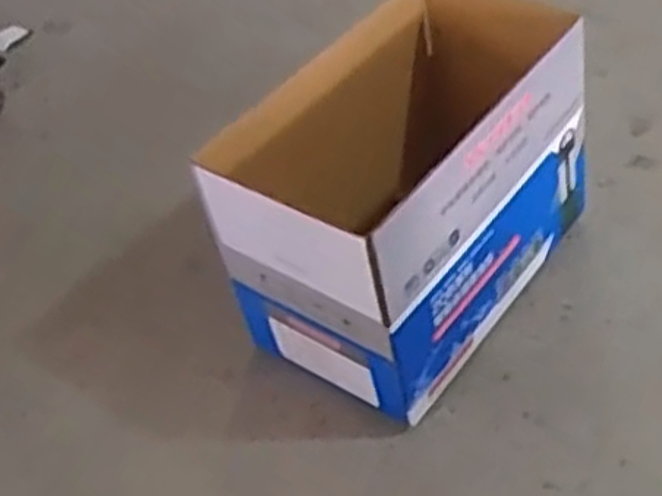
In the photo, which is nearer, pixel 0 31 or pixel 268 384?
pixel 268 384

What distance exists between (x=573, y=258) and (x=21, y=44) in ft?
3.07

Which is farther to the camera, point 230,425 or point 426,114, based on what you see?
point 426,114

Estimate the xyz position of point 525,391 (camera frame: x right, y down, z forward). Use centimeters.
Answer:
(21.2, 15.8, 100.7)

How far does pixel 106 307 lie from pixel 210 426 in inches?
9.40

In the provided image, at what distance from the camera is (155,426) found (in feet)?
3.47

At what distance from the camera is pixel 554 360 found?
40.95 inches

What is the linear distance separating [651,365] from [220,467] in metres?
0.48

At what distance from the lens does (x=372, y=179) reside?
1.12 metres

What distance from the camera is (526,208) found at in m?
1.02

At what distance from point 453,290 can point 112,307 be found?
1.493 ft

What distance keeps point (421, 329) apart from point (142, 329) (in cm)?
38.2

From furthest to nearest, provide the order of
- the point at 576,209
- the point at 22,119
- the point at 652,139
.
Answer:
1. the point at 22,119
2. the point at 652,139
3. the point at 576,209

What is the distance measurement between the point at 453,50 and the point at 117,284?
52.1cm

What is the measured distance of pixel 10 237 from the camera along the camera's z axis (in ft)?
4.38

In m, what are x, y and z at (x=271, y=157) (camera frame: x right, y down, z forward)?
(-0.060, -0.094, 0.987)

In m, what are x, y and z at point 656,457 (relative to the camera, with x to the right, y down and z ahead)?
(0.332, 0.214, 0.921)

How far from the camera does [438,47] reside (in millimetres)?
1145

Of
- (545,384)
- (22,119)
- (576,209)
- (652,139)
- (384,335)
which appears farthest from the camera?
(22,119)

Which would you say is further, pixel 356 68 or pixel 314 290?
pixel 356 68

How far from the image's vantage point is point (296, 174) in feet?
3.34

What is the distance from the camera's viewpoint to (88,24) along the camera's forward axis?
160.5 centimetres

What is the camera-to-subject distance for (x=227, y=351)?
1.12m
